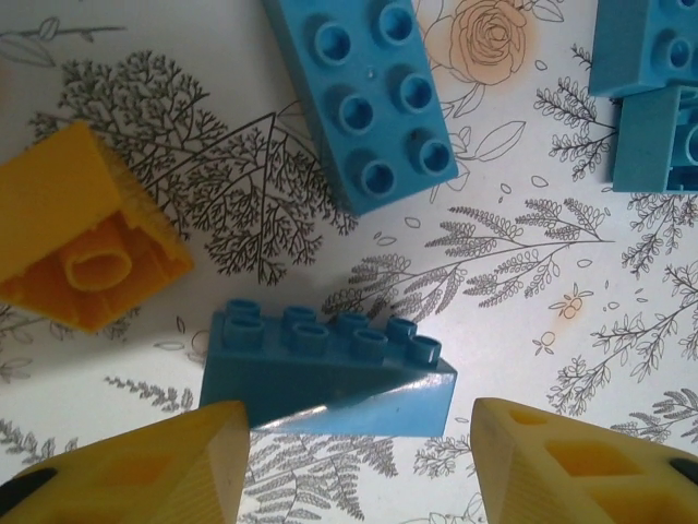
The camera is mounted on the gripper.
**Is moving up or moving down in the wrist cam view what aims the gripper at the overturned orange-yellow brick at (81, 240)?
A. down B. up**
B

**Which way, and how far, should the hand shift sideways to be centered on the overturned orange-yellow brick at (81, 240)?
A. right by 6.0 centimetres B. left by 6.0 centimetres**
B

**How much up-down offset separates the blue brick at (328, 366) from the TCP's approach line in the tool frame, in cm?**
up by 0.6 centimetres

**Which direction and how far sideways to align the fingertips with the blue brick at (328, 366), in cm?**
left by 0.8 centimetres

**What is the remaining forward travel for the fingers to reach the blue brick at (328, 366), in cm?**
1.1 centimetres

**What's the along-axis gap between the gripper tips and the overturned orange-yellow brick at (81, 240)?
A. 1.4 centimetres B. 4.1 centimetres C. 7.1 centimetres D. 2.4 centimetres**
A

